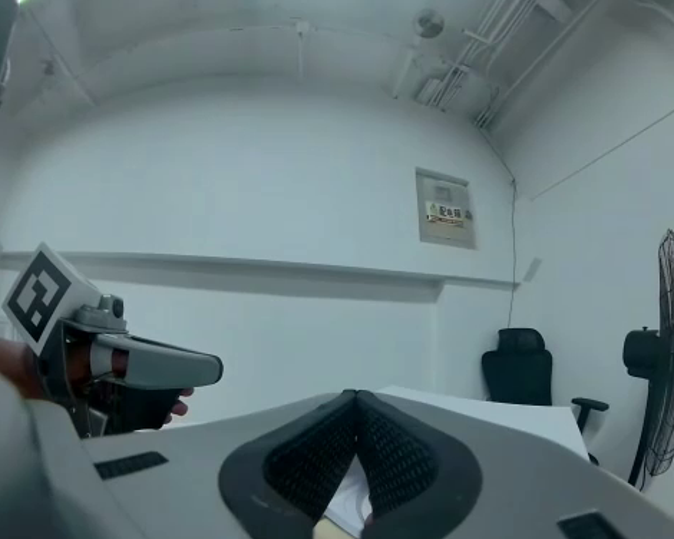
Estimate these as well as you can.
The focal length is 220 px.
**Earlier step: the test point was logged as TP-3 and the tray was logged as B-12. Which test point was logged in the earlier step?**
TP-3

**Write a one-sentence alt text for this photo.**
A wide-angle view from a gripper in a white-walled room, with a hand-held device bearing a black and white marker on the left and a chair and fan on the right.

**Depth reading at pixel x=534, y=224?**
around 4.1 feet

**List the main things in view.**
Gripper, hand-held device with square marker, hand, office chair, fan, white table, wall panel, ceiling pipes

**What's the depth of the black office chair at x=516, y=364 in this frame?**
around 3.3 feet

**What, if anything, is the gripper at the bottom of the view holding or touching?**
Its black tips are closed together near something white, but it isn't clear whether they are holding it.

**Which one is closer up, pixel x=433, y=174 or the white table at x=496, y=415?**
the white table at x=496, y=415

